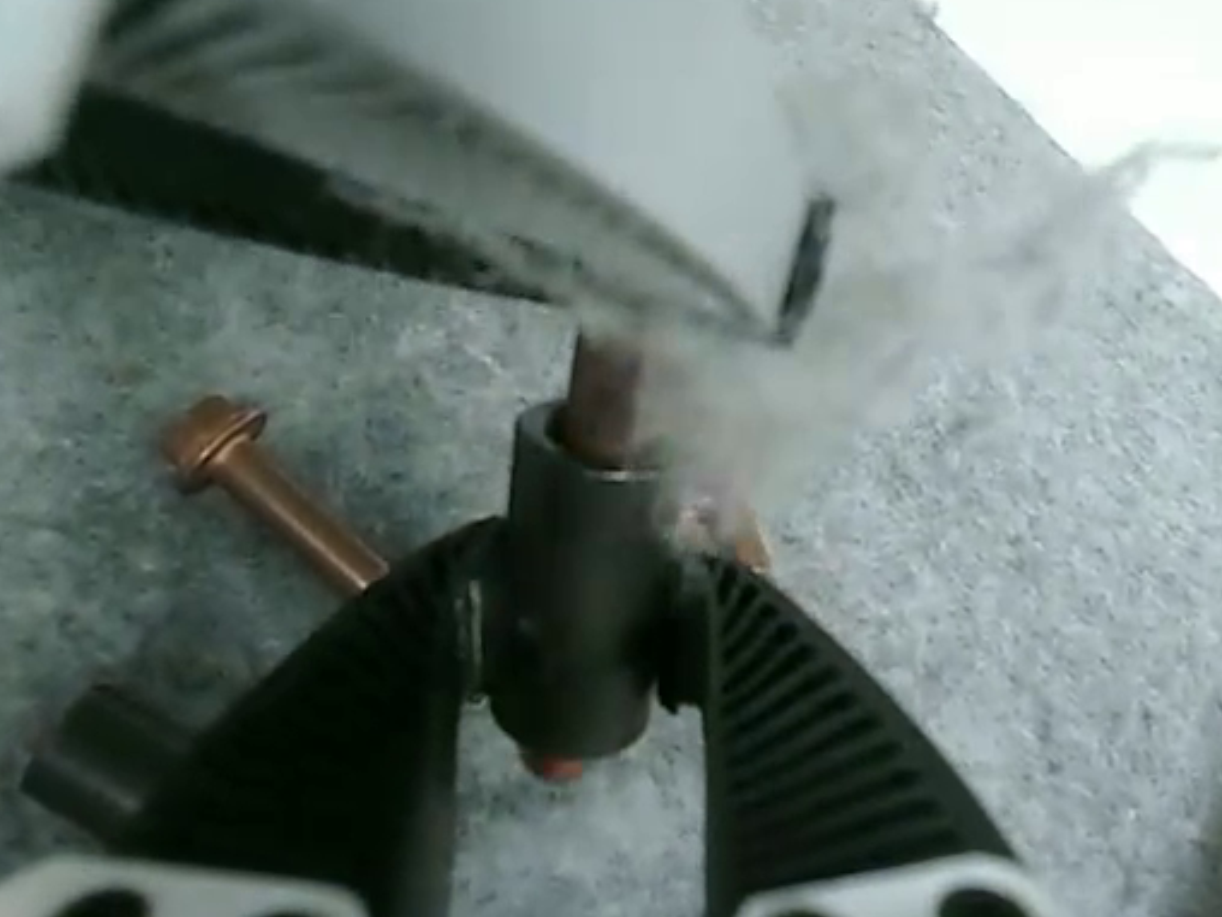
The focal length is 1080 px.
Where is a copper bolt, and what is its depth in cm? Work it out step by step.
Pixel: (212, 446)
Edge pixels: (188, 410), (337, 589)
Apparent size = √((337 − 188)² + (589 − 410)²) = 233 px
Real size ≈ 4.1 cm
Distance = focal length × real size ÷ apparent size = 1080 × 4.1 ÷ 233 = 19.0 cm
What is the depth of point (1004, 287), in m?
0.36
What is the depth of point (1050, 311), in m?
0.37
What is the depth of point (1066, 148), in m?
0.45
